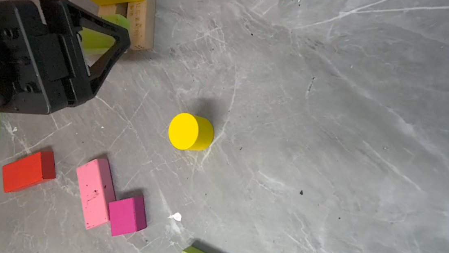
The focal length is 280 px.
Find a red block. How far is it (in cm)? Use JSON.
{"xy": [27, 172], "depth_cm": 30.7}
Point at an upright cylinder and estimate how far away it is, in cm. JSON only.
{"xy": [190, 131], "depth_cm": 23.7}
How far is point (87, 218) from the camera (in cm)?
27.5
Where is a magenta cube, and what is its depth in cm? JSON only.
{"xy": [127, 216], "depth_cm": 26.2}
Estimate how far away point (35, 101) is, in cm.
17.8
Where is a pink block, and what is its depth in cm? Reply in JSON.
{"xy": [94, 193], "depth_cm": 27.6}
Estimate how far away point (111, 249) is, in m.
0.280
